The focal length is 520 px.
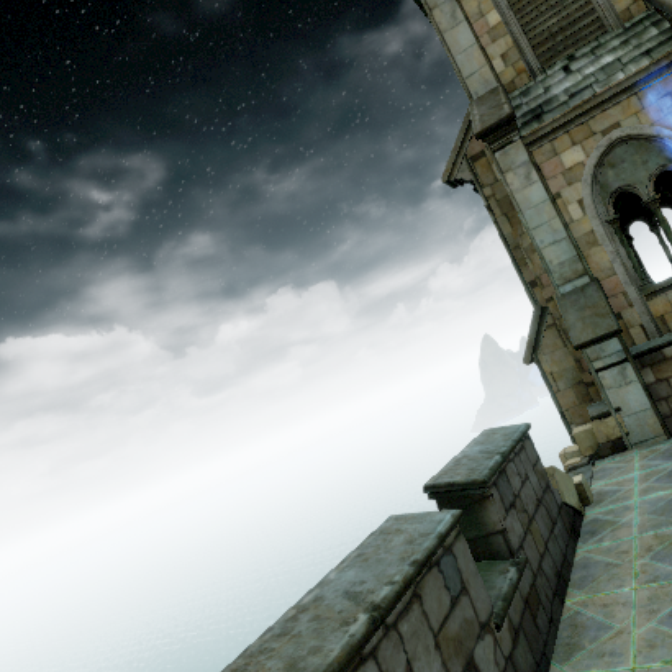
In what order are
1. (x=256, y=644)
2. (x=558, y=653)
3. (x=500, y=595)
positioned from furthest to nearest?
1. (x=558, y=653)
2. (x=500, y=595)
3. (x=256, y=644)

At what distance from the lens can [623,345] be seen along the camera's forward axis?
9497 mm

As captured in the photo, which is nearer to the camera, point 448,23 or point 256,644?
point 256,644

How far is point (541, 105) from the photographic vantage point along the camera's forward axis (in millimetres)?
10436

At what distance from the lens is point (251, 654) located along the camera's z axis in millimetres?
3077

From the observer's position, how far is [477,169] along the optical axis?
39.4ft

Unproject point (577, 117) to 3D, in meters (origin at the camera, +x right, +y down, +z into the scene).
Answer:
(4.98, -4.49, 9.90)

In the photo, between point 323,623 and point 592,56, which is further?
point 592,56

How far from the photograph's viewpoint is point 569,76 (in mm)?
10333

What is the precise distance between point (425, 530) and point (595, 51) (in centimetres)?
1082

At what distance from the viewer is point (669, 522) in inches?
245

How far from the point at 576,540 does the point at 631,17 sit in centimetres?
1042

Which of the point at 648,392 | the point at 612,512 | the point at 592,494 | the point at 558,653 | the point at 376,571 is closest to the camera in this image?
the point at 376,571

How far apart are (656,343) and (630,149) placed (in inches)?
153

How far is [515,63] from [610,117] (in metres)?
2.86

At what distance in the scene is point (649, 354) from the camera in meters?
9.34

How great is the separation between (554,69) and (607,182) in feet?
9.92

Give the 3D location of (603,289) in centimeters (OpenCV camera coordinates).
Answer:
(548, -95, 1007)

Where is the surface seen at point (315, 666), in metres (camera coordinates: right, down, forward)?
(-0.08, 1.61, 2.77)

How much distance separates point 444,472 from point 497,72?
32.7ft

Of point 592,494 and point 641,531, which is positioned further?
point 592,494

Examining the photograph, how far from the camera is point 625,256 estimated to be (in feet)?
32.4

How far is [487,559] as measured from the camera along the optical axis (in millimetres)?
5276
